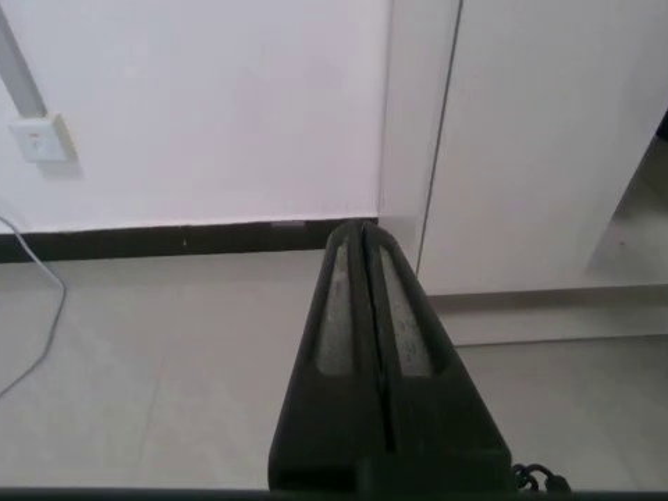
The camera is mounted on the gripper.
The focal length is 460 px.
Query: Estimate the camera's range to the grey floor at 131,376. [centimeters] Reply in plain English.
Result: The camera is separated from the grey floor at 131,376 by 63.0 centimeters.
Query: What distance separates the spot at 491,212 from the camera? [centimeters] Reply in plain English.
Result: Looking through the camera, the spot at 491,212 is about 51.2 centimeters away.
